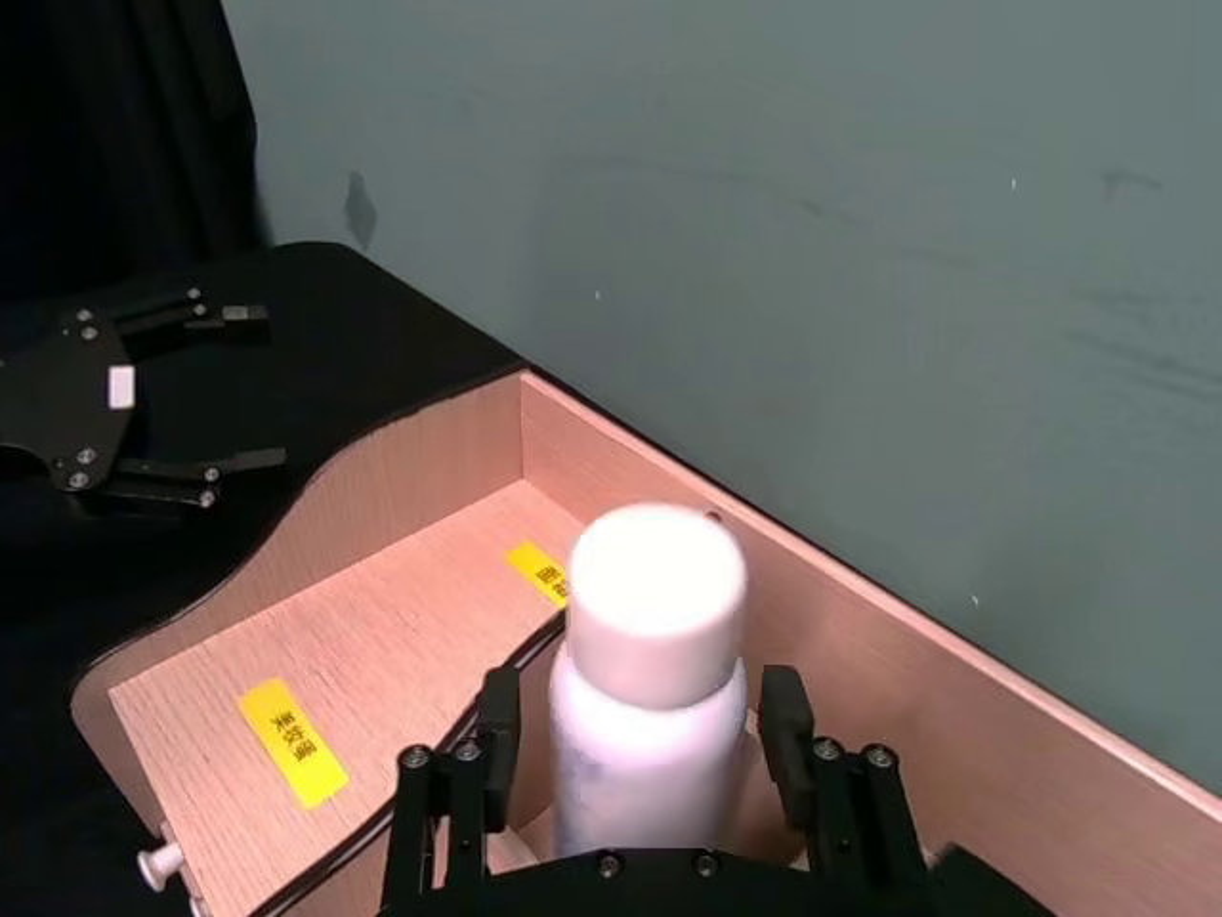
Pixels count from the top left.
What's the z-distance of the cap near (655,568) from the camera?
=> ~0.143 m
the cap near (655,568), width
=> ~0.032 m
